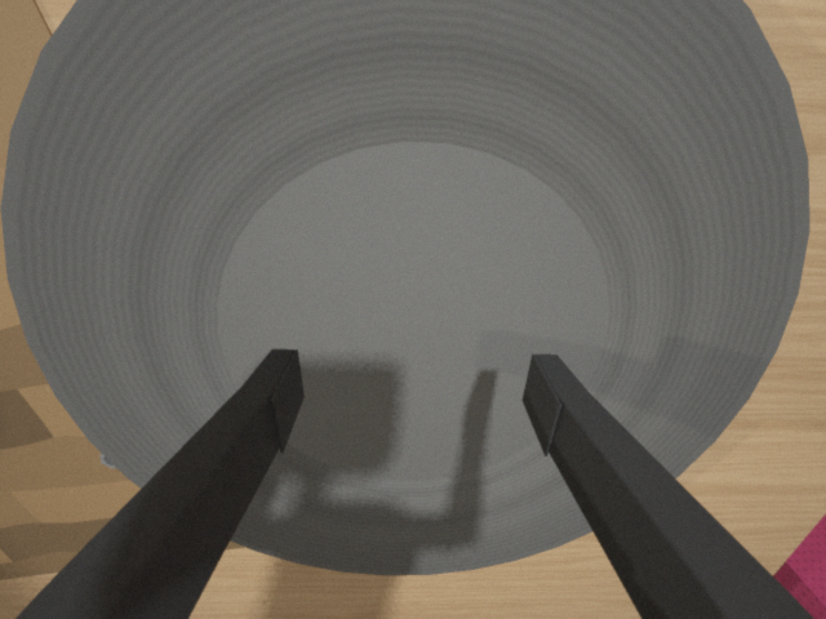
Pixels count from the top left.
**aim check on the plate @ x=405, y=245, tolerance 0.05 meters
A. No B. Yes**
B. Yes

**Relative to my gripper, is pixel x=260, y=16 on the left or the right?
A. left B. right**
A. left

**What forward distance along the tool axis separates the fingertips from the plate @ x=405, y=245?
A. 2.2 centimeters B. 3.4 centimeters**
B. 3.4 centimeters

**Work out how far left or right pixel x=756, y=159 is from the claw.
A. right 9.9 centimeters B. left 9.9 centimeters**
A. right 9.9 centimeters

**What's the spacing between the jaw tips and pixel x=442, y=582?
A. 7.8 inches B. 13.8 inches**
A. 7.8 inches

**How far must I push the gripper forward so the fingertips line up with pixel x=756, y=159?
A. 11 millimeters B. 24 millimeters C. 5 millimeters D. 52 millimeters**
B. 24 millimeters

